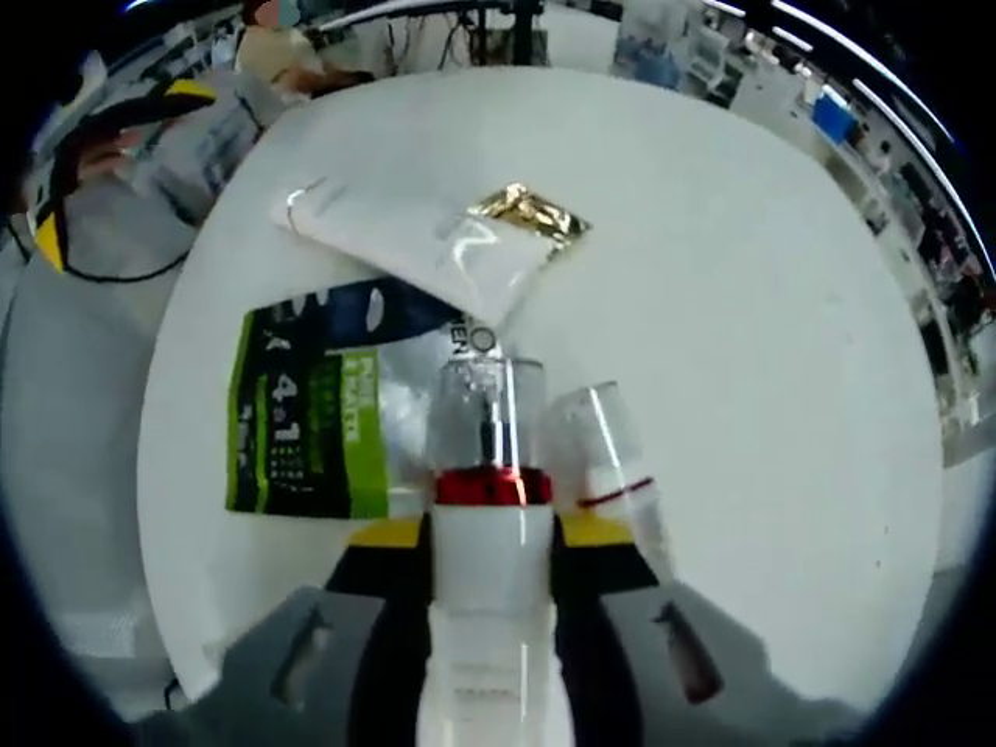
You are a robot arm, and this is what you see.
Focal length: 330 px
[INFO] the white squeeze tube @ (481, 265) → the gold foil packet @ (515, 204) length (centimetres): 7
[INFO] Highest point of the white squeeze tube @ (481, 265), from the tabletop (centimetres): 3
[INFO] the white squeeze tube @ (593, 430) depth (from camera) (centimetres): 11
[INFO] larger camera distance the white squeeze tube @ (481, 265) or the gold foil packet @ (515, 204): gold foil packet
